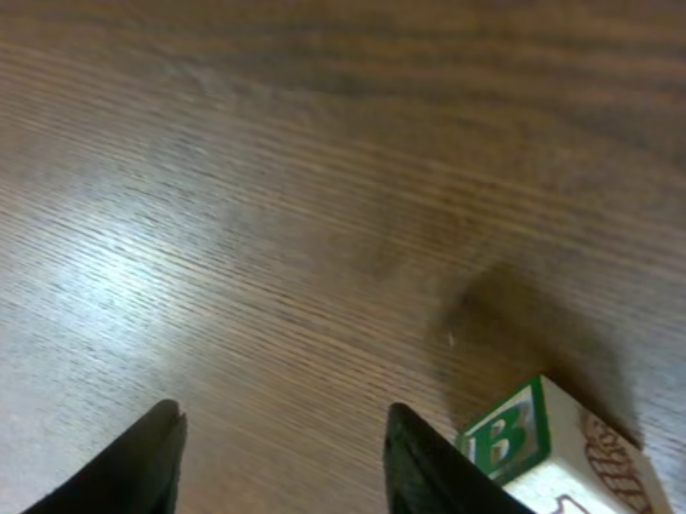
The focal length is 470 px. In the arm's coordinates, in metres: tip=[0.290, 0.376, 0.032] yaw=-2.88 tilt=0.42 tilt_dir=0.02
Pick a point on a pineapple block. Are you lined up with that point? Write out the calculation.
Pineapple block: at (549, 451)
Going straight down, the gripper lands at: (338, 336)
Gap right in the picture ~ 0.050 m
Gap up in the picture ~ 0.001 m
Picture right, in the arm's axes = (cos(yaw), sin(yaw)) = (cos(-2.88), sin(-2.88)) = (-0.966, -0.259)
Picture up, in the arm's axes = (-sin(yaw), cos(yaw)) = (0.259, -0.966)
Move = gap right * picture right + gap up * picture up = 0.050 * (-0.966, -0.259) + 0.001 * (0.259, -0.966) = (-0.048, -0.014) m
Goal = tip + move = (0.290, 0.376) + (-0.048, -0.014) = (0.242, 0.362) m
Length of the move = sqrt((-0.048)**2 + (-0.014)**2) = 0.050 m
Lined up (within 0.02 m)? 0.050 >= 0.02, so no
